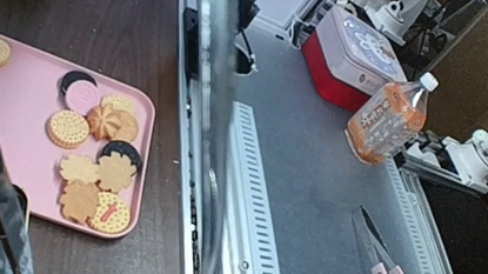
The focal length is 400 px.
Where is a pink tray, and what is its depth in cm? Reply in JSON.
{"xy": [25, 86], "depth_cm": 45.0}
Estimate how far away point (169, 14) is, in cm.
71.5
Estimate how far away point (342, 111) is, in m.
0.793
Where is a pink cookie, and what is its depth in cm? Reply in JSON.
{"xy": [82, 95], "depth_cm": 46.7}
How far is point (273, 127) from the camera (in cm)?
63.7
